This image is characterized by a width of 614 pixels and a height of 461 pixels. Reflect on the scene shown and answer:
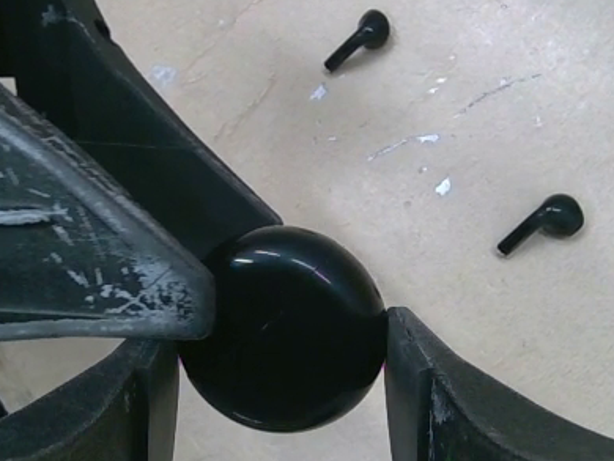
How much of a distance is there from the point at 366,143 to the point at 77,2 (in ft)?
0.450

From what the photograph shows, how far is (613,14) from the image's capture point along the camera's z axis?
0.244 metres

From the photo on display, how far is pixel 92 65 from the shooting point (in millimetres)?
161

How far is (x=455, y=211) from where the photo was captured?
25.3 centimetres

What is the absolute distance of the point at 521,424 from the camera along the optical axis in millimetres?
79

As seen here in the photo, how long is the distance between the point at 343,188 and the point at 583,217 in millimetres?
96

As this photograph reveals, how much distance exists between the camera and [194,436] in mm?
276

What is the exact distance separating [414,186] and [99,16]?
14.1cm

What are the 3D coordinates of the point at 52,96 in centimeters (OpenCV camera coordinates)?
(-6.8, -3.6, 16.5)

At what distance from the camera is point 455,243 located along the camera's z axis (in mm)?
251

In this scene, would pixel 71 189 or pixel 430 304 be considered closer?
pixel 71 189

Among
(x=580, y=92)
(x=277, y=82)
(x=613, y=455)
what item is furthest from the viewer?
(x=277, y=82)

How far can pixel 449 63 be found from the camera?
0.263 metres

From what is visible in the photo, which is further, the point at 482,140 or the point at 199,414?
the point at 199,414

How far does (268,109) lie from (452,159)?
0.288 feet

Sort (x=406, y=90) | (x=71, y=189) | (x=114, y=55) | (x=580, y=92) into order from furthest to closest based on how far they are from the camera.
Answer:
1. (x=406, y=90)
2. (x=580, y=92)
3. (x=114, y=55)
4. (x=71, y=189)

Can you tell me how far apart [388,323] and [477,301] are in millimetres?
121

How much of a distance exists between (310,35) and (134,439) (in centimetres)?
23.2

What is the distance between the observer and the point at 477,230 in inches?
9.80

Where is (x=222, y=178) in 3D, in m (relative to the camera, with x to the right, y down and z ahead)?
(-0.022, -0.013, 0.161)

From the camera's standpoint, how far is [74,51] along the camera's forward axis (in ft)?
0.530

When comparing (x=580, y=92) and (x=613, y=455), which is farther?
(x=580, y=92)

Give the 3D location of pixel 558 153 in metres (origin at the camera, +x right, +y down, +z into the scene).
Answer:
(0.098, -0.030, 0.243)
